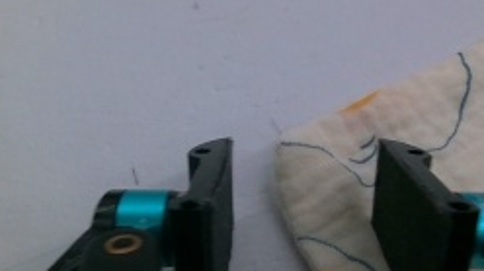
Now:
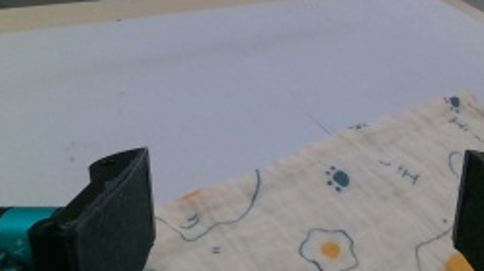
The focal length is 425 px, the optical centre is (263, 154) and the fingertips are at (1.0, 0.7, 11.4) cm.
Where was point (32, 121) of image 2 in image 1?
out of view
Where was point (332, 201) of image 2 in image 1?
out of view
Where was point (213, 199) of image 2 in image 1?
[399, 110]
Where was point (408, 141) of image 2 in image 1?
out of view
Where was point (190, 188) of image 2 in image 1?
[359, 90]
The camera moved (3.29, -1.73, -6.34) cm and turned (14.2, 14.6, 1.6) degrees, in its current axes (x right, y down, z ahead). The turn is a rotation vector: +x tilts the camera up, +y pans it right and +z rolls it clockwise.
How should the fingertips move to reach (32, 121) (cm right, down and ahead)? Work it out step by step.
Same point in image 1: out of view, so can't triangulate
Depth ≈ 23.1 cm
Right of the camera = (x − centre x) × depth / focal length = (32 − 263) × 23.1 / 425 = -12.6 cm
Down from the camera = (y − centre y) × depth / focal length = (121 − 154) × 23.1 / 425 = -1.8 cm
Offset = (right, down, depth) − fingertips = (-12.6, -1.8, 23.1) − (1.0, 0.7, 11.4) = (-13.6, -2.5, 11.7) cm
Would closing now pinch that exact spot? no
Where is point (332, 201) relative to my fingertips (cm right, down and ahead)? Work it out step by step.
Same point in image 1: out of view, so can't triangulate
Depth ≈ 23.2 cm
Right of the camera = (x − centre x) × depth / focal length = (332 − 263) × 23.2 / 425 = 3.8 cm
Down from the camera = (y − centre y) × depth / focal length = (201 − 154) × 23.2 / 425 = 2.6 cm
Offset = (right, down, depth) − fingertips = (3.8, 2.6, 23.2) − (1.0, 0.7, 11.4) = (2.8, 1.9, 11.8) cm
Would closing now pinch that exact spot? no
